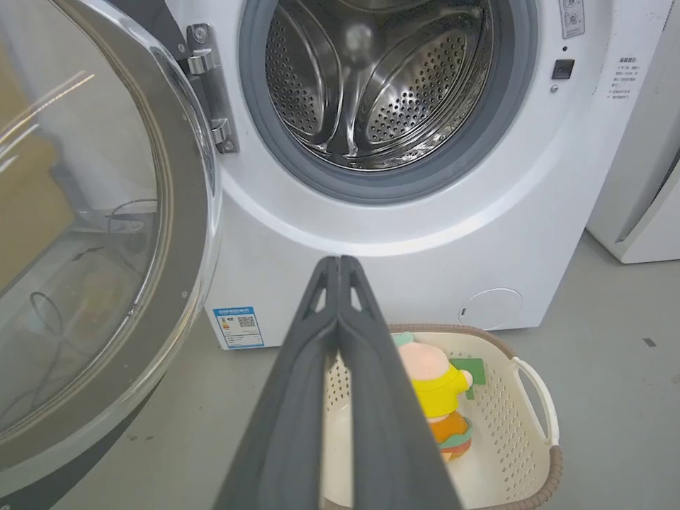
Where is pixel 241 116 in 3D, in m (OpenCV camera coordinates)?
(-0.120, -0.167, 0.412)

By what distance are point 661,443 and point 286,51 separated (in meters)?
0.940

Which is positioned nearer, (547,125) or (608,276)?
(547,125)

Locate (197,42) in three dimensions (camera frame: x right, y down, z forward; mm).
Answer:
(-153, -228, 360)

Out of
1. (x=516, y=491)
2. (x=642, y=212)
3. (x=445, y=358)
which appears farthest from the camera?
(x=642, y=212)

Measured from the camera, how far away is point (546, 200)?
0.474m

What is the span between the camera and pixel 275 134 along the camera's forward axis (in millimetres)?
427

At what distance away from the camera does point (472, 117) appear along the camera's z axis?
1.467 feet

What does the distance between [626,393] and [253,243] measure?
26.25 inches

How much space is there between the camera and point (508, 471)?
43.3 cm

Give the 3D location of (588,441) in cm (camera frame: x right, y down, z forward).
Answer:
(37.8, 28.6, 51.1)

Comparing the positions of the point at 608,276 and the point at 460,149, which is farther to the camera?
the point at 608,276

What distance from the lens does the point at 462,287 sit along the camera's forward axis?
575mm

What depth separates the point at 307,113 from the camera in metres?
0.767

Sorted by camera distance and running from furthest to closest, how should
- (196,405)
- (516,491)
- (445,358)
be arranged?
(196,405), (445,358), (516,491)

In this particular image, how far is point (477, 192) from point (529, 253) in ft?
0.464

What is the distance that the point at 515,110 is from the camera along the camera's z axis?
0.418 meters

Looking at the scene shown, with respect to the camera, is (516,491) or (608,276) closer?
(516,491)

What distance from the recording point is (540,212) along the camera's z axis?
0.486 m

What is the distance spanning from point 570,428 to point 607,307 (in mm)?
321

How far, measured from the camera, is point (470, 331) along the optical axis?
50.2cm

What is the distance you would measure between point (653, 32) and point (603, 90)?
2.83 inches

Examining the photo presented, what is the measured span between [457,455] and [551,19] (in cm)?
55.0
